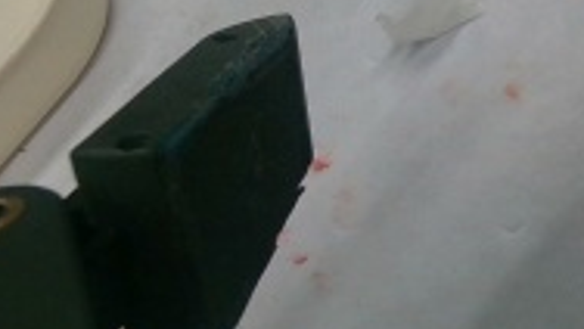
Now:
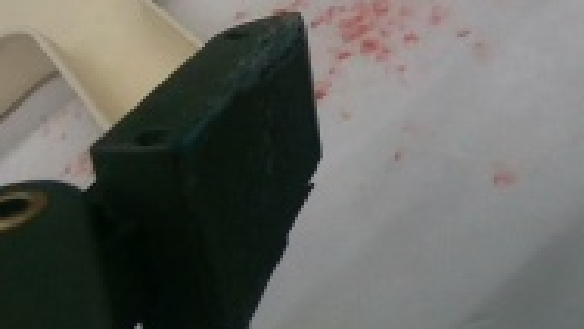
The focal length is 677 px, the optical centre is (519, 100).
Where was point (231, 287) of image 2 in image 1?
on the gripper
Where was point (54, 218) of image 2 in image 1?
on the gripper
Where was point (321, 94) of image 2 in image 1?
out of view
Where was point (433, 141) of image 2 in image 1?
out of view
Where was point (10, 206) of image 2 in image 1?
on the gripper
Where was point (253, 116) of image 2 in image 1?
on the gripper
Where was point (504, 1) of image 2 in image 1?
[344, 215]
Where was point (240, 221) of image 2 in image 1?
on the gripper
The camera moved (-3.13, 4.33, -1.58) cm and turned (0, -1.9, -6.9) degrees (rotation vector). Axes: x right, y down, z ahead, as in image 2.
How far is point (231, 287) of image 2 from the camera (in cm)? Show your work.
In image 1: it moves with the camera, so can't triangulate
Estimated depth ≈ 7.8 cm
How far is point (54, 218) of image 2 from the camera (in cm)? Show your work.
In image 1: it moves with the camera, so can't triangulate
Estimated depth ≈ 6.7 cm
